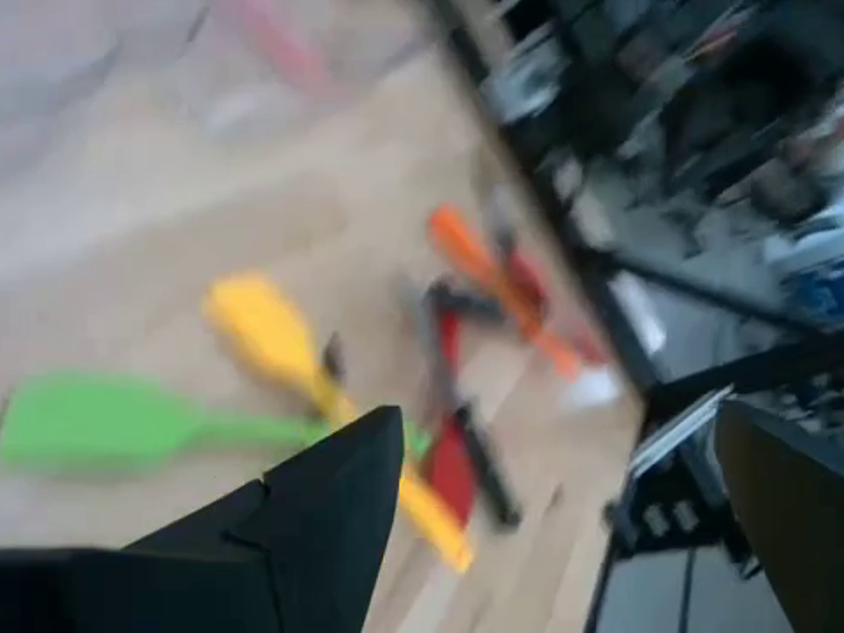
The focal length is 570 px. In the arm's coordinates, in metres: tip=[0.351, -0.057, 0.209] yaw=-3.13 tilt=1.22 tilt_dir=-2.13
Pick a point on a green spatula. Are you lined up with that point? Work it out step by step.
Green spatula: at (85, 421)
Where the gripper would land if lowered straight down: (61, 546)
Offset right in the image ≈ -0.010 m, after correcting for the viewing angle (in raw pixels, the point is right of the landing spot)
Offset up in the image ≈ 0.046 m
Image right, in the arm's axes = (cos(yaw), sin(yaw)) = (cos(-3.13), sin(-3.13)) = (-1.000, -0.012)
Image up, in the arm's axes = (-sin(yaw), cos(yaw)) = (0.012, -1.000)
Move = offset right · image right + offset up · image up = -0.010 · (-1.000, -0.012) + 0.046 · (0.012, -1.000) = (0.011, -0.046) m
Target = tip + move = (0.351, -0.057) + (0.011, -0.046) = (0.362, -0.103) m
Length of the move = √(0.011² + (-0.046)²) = 0.047 m
Lined up (within 0.02 m)? 0.047 ≥ 0.02, so no
